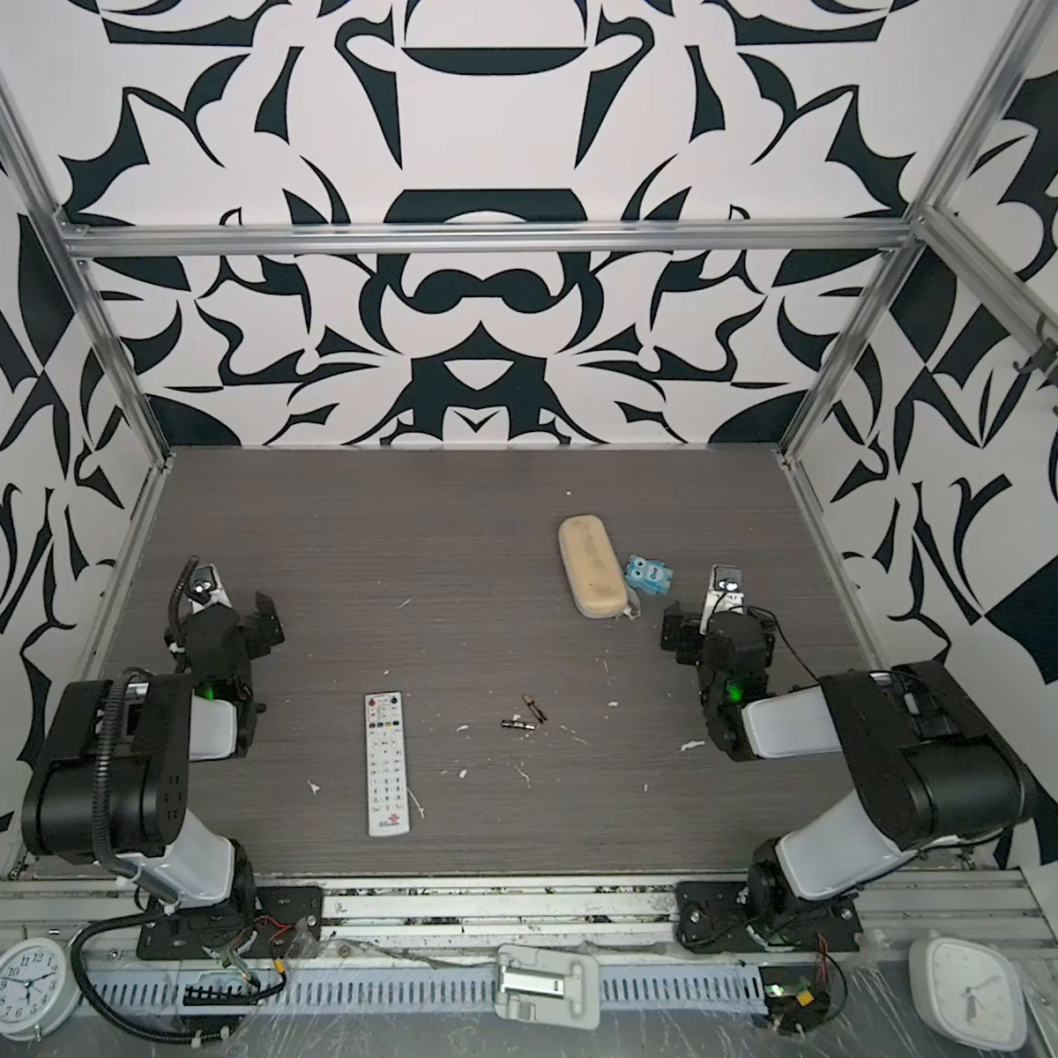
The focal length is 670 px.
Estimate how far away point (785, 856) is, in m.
0.652
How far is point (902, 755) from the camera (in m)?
0.483
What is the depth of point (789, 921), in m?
0.687
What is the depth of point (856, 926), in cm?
74.3
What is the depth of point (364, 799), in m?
0.825
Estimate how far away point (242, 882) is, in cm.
66.7
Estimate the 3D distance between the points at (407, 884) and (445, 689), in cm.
24.4
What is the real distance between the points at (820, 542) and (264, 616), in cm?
92.9
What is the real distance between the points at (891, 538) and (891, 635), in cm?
15.0
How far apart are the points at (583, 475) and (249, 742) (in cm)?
77.7
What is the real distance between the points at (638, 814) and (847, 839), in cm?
30.2
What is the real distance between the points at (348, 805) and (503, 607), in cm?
36.2
